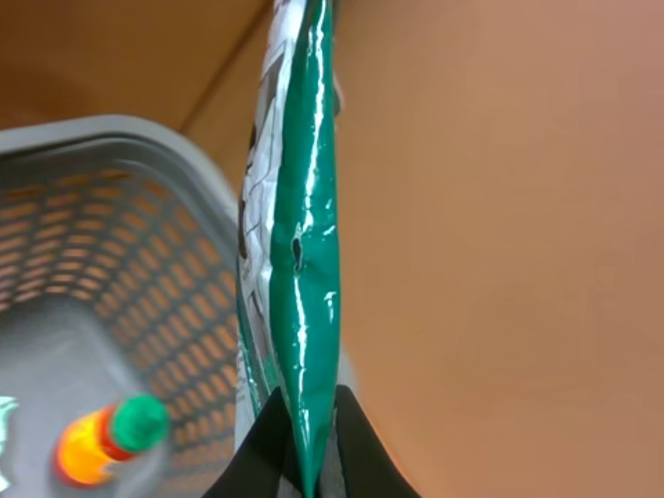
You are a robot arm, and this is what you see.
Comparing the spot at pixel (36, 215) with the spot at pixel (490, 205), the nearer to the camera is the spot at pixel (36, 215).
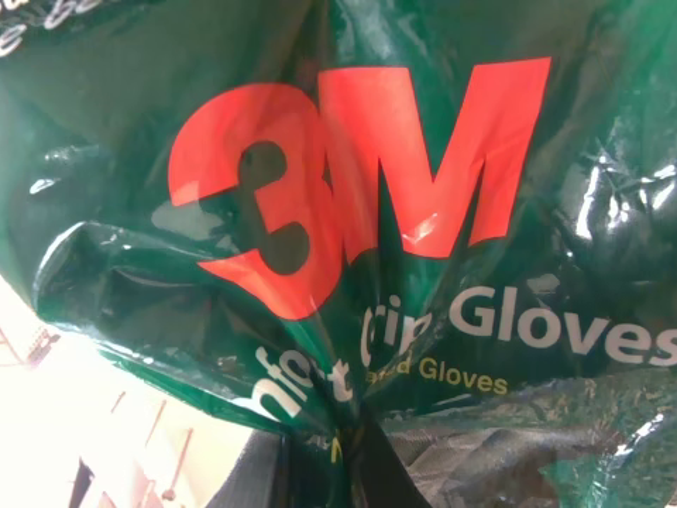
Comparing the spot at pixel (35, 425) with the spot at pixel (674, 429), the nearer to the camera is the spot at pixel (674, 429).
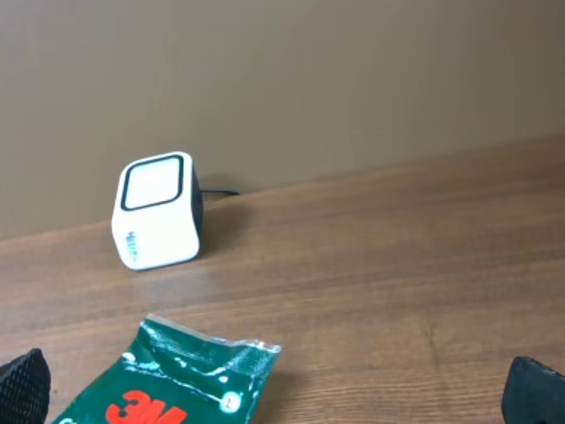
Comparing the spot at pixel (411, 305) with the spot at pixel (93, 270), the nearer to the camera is the spot at pixel (411, 305).
